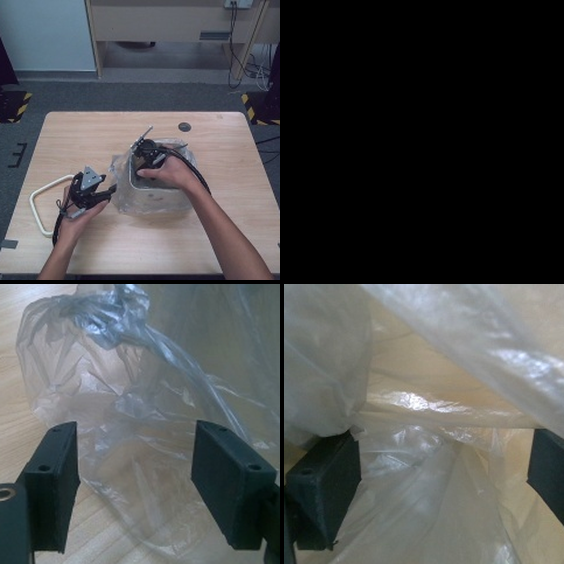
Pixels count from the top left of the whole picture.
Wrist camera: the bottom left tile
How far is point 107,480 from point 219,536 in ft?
0.23

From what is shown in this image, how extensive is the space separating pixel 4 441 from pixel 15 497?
5.52 inches

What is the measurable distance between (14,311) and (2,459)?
0.655 feet

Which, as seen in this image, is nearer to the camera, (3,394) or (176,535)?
(176,535)

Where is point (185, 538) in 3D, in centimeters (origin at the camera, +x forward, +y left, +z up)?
(15.4, -2.4, -6.1)

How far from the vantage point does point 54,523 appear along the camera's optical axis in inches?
2.77

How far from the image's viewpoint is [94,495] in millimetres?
166

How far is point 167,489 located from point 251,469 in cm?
10.2

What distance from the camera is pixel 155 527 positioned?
0.16 meters

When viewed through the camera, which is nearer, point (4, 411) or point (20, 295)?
point (4, 411)

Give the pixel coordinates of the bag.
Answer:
(124, 369)

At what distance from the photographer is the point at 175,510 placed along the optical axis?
164mm

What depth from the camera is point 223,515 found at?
3.13 inches

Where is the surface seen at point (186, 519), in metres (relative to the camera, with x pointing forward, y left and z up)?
(0.161, -0.025, -0.053)

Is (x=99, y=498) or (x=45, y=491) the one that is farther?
(x=99, y=498)

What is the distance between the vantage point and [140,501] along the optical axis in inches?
6.53

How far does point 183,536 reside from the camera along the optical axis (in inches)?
6.08

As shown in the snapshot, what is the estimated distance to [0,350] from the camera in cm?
25.6
